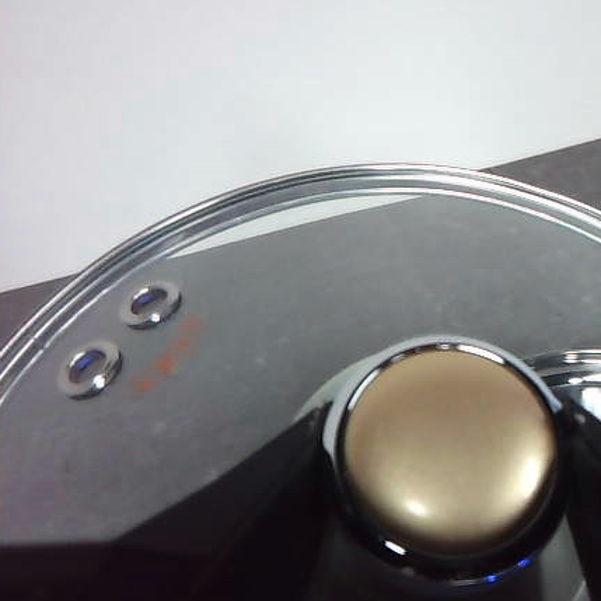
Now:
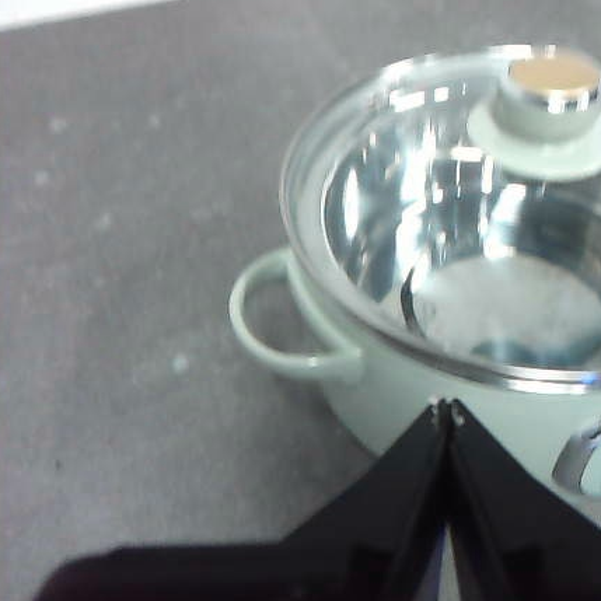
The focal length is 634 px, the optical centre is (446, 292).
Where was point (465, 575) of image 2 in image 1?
on the gripper
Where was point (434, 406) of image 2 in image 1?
on the gripper
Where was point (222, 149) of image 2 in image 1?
hidden
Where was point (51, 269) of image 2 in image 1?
hidden
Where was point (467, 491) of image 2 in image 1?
on the gripper
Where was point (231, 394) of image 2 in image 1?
out of view
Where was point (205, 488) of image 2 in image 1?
out of view
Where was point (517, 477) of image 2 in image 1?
on the gripper
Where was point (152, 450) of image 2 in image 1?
out of view
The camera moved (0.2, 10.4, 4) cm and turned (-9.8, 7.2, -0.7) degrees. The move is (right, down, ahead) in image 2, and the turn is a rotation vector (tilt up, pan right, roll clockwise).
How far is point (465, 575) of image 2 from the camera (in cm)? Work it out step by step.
Same point in image 1: it moves with the camera, so can't triangulate
Estimated depth ≈ 10.3 cm
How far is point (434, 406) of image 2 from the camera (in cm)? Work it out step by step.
Same point in image 1: it moves with the camera, so can't triangulate
Estimated depth ≈ 12.6 cm
